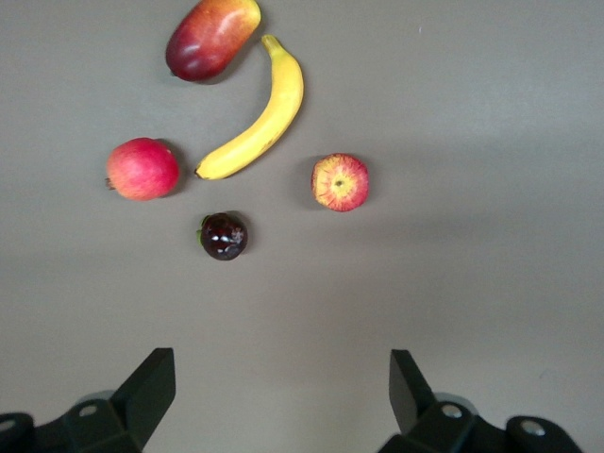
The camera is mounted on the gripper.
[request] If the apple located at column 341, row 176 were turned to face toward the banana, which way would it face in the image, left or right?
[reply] Left.
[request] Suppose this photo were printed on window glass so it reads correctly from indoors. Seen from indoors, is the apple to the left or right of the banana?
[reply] Right.
